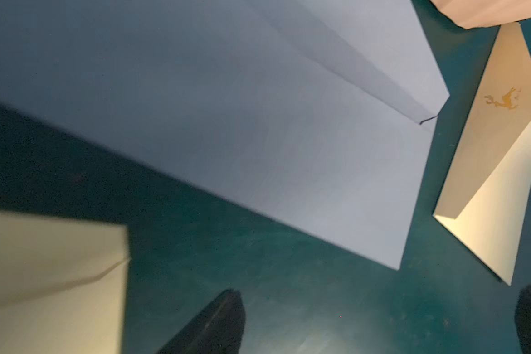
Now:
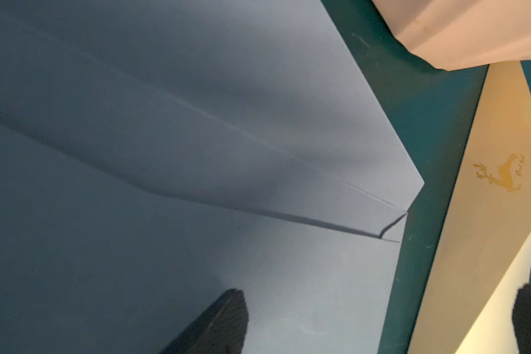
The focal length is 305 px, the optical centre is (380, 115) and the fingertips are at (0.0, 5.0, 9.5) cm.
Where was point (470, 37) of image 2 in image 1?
out of view
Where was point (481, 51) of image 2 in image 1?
[490, 4]
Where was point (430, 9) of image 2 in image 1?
out of view
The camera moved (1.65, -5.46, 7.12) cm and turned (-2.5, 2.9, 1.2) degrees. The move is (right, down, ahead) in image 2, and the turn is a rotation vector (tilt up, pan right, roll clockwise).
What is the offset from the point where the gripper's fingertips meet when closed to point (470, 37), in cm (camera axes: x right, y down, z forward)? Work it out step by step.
In image 1: out of view, so can't triangulate
Depth by eye: about 13.3 cm
Right of the camera: about 3.9 cm
Down from the camera: about -3.2 cm
From the fingertips = (right, down, depth) - fingertips = (3.9, -3.2, 13.3) - (0.0, 5.0, 9.5) = (3.9, -8.2, 3.8) cm
Between the fingers? no
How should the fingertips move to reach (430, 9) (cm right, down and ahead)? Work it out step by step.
In image 1: out of view, so can't triangulate
Depth by eye: about 12.6 cm
Right of the camera: about 2.1 cm
Down from the camera: about -4.1 cm
From the fingertips = (right, down, depth) - fingertips = (2.1, -4.1, 12.6) - (0.0, 5.0, 9.5) = (2.1, -9.1, 3.1) cm
Between the fingers? no
